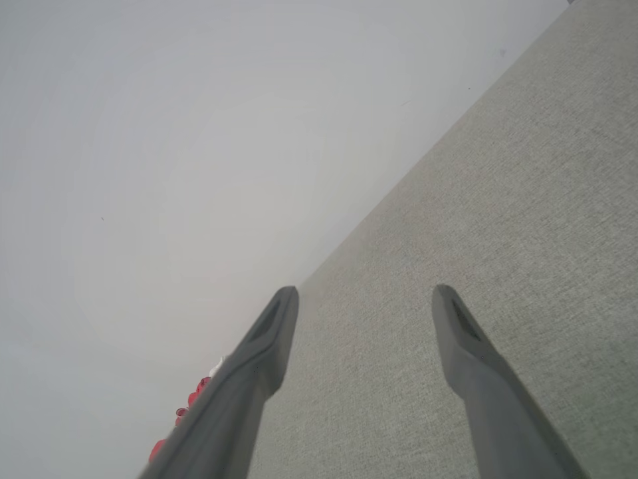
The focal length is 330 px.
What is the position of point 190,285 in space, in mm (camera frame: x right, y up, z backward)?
(-281, -101, -764)

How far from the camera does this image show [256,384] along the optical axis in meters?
0.080

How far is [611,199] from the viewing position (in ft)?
0.498

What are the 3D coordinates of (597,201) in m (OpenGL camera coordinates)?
(0.148, 0.020, -0.158)

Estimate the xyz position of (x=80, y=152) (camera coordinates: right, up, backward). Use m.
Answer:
(-0.413, 0.152, -0.611)

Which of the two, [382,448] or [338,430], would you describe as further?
[338,430]

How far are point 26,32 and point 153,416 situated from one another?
1047 mm

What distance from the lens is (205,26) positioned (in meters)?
0.484

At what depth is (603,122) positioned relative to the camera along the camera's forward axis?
0.178 metres

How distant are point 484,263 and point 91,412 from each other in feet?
4.133

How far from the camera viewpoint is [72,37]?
0.509 meters

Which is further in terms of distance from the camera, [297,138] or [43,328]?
[43,328]

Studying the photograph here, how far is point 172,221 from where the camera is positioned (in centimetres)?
67.2

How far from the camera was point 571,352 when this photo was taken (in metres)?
0.138

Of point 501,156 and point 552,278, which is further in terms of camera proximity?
point 501,156

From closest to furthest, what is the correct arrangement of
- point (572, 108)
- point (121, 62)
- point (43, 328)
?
point (572, 108) < point (121, 62) < point (43, 328)

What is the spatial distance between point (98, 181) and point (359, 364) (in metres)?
0.605

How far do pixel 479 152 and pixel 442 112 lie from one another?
279mm

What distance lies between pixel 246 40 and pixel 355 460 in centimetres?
53.0

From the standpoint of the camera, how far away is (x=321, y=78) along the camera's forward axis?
0.506 metres

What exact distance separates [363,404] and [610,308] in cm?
17.4

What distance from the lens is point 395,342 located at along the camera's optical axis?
0.242 meters

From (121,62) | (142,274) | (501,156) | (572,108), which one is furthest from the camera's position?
(142,274)
